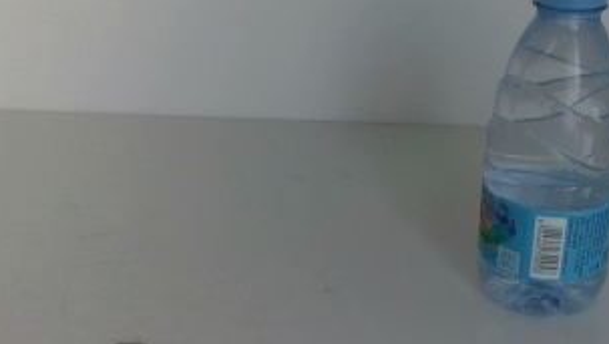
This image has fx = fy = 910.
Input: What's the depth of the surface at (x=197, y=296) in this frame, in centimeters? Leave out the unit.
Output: 46.6
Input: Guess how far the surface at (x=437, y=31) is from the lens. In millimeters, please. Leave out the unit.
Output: 627
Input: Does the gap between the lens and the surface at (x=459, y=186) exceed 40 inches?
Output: no
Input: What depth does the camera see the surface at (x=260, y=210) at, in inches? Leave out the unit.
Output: 21.7
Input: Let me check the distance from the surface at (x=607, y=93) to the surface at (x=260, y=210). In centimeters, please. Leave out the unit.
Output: 23.1
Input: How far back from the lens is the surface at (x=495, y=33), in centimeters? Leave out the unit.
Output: 62.4
